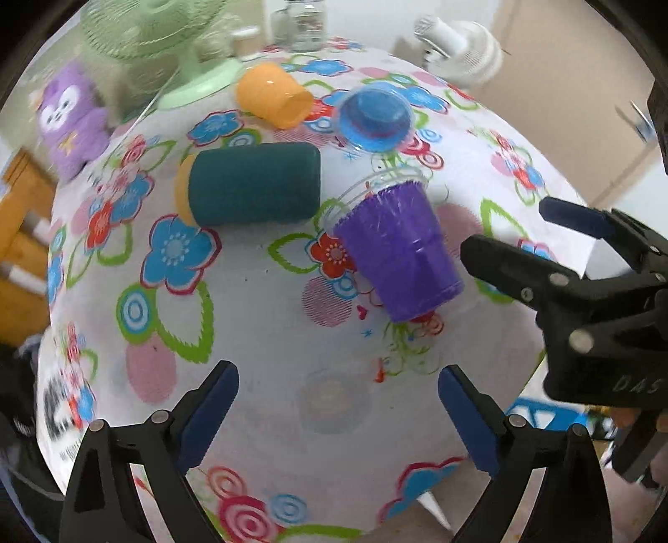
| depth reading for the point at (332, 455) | 15.0 cm |
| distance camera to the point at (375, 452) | 15.1 cm |
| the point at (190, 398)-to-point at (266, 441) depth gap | 7.3 cm |
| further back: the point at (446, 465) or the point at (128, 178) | the point at (128, 178) |
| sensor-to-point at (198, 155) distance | 15.9 cm |
